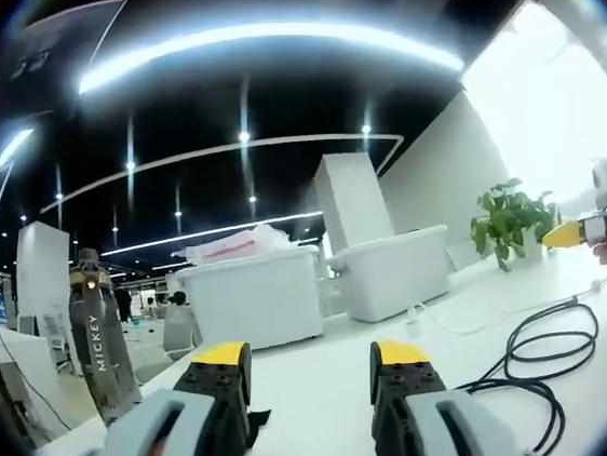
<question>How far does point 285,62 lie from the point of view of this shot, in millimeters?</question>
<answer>1884</answer>
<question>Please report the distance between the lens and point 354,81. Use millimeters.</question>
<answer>2210</answer>
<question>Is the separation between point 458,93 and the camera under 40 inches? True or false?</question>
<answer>false</answer>
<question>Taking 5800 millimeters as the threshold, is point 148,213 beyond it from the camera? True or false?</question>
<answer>false</answer>
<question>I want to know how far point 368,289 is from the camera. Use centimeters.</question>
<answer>63.3</answer>
